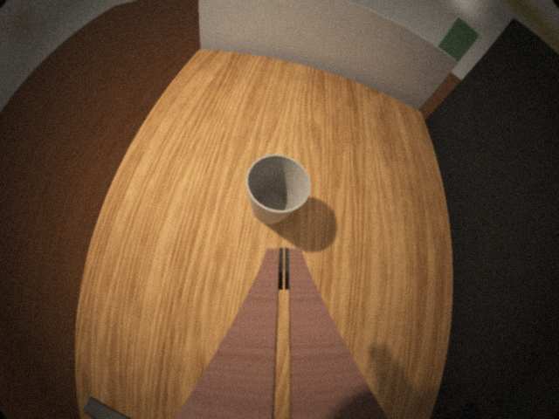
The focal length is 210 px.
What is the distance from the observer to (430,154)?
0.507 m

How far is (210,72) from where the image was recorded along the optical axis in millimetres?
468

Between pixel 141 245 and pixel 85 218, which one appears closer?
pixel 141 245

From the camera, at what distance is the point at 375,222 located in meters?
0.389

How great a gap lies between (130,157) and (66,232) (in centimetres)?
113.3

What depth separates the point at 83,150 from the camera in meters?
1.027

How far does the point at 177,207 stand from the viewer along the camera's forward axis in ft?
1.094

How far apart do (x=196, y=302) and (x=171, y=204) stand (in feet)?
0.547

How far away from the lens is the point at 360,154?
44.4cm

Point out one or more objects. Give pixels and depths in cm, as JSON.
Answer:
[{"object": "cup", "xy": [276, 187], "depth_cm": 35.4}]

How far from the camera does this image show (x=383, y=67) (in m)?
0.512

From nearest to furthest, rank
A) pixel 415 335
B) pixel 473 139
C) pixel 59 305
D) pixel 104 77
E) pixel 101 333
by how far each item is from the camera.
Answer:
1. pixel 101 333
2. pixel 415 335
3. pixel 473 139
4. pixel 59 305
5. pixel 104 77

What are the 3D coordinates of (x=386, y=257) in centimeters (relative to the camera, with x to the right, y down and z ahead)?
(20.5, 9.3, 36.7)

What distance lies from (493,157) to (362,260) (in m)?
0.448

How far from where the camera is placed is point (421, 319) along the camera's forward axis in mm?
333

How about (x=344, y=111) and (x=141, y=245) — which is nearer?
(x=141, y=245)

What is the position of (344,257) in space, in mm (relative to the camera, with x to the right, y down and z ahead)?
(113, 84, 353)

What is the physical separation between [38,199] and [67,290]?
759 mm
